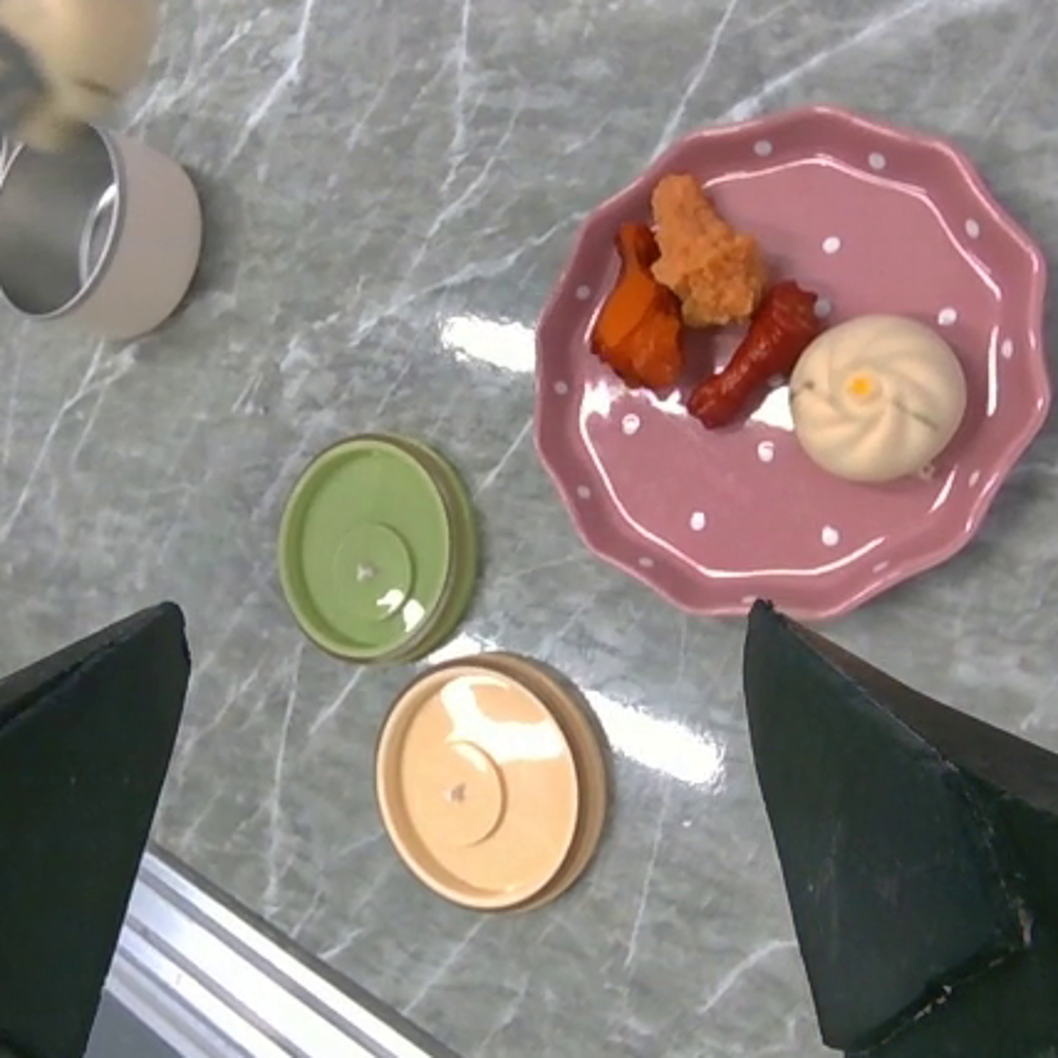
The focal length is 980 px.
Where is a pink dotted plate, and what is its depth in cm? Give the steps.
Pixel: (675, 496)
Opposite edges: (536, 362), (1046, 362)
Size in the image = 1046 - 536 = 510 px
Real size ≈ 19.2 cm
Distance from the camera = focal length · real size / size in the image = 980 · 19.2 / 510 = 36.9 cm
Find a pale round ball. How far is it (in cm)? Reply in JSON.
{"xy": [68, 28], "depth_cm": 26.2}
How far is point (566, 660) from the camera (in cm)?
42.9
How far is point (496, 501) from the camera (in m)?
0.453
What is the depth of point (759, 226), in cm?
38.7
